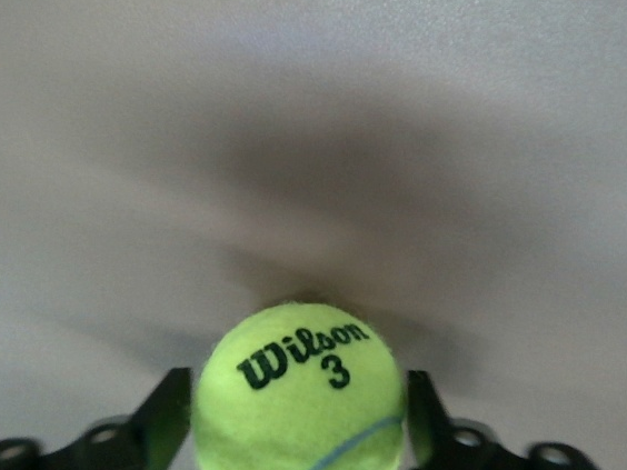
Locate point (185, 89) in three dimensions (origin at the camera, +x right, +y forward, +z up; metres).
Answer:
(-0.041, 0.138, 0.047)

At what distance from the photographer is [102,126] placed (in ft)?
0.483

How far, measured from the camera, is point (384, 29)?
0.123 metres

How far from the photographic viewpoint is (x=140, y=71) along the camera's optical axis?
13.8cm

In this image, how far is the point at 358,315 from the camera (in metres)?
0.161

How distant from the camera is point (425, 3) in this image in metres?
0.119

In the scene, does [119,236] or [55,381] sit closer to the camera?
[119,236]

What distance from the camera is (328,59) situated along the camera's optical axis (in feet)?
0.421

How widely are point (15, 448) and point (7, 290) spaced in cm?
9.7

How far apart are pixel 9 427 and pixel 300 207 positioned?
0.188m

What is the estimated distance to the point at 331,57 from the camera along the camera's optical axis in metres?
0.128

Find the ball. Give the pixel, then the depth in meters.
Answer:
(297, 400), 0.108 meters

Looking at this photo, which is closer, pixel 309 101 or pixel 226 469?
pixel 226 469

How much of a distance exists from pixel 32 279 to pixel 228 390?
0.114 m

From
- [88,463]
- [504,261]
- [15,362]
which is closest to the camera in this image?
[88,463]

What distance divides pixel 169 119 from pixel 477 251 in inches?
4.42

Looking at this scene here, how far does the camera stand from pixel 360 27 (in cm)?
12.3

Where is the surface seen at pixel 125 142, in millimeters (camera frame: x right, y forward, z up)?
(-64, 148, 32)
